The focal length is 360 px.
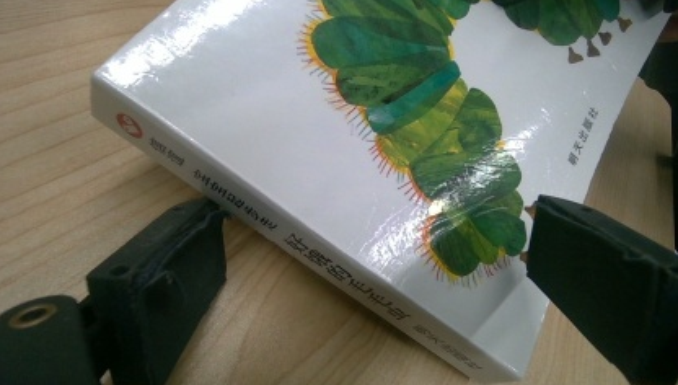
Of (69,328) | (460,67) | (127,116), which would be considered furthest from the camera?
(460,67)

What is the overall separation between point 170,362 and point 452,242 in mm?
69

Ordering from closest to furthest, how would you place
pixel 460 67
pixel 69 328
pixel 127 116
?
pixel 69 328, pixel 127 116, pixel 460 67

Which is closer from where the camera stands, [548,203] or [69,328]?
[69,328]

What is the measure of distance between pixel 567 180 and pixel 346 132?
0.258 ft

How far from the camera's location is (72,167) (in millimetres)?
100

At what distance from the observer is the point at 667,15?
180 mm

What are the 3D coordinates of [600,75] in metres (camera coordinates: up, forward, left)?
(0.049, 0.146, -0.109)

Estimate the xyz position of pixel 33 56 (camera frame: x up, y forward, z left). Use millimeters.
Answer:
(44, 114, 99)

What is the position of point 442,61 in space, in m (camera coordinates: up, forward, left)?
(0.040, 0.106, -0.031)

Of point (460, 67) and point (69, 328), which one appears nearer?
point (69, 328)

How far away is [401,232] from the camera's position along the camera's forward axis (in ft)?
0.283

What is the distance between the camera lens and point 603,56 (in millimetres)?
151

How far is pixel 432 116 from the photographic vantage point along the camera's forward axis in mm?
100

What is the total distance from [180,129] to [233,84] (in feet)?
0.054

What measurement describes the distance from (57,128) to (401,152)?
102mm

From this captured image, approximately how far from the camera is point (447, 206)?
94 millimetres

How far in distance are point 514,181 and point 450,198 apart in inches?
0.97

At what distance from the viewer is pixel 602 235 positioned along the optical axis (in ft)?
0.231

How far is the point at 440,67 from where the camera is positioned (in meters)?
0.105

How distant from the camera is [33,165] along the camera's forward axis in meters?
0.097

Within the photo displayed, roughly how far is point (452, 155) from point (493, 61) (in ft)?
0.140

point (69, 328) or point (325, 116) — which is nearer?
point (69, 328)
